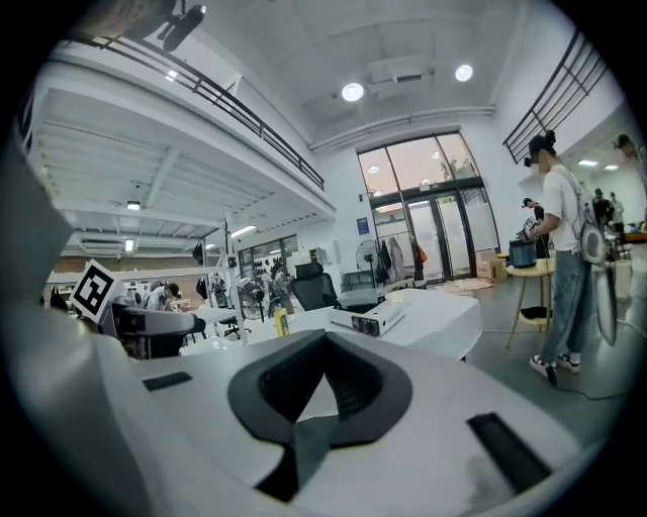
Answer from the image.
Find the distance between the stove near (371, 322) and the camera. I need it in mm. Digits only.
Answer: 550
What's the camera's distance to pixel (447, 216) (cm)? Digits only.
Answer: 346.8
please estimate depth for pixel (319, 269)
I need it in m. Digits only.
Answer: 1.690
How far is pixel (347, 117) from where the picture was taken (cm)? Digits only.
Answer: 387.4
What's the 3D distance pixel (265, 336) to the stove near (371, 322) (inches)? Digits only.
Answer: 20.9
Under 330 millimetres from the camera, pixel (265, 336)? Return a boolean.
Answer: False
